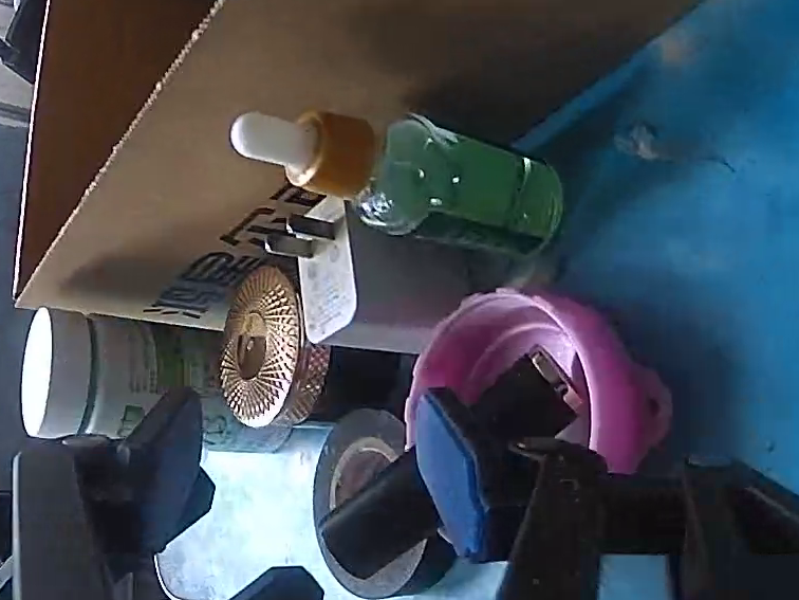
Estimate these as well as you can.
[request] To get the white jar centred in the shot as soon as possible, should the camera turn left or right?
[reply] left
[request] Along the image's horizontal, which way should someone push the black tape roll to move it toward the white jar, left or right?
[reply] left
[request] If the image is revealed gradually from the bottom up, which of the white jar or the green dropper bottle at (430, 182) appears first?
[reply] the white jar
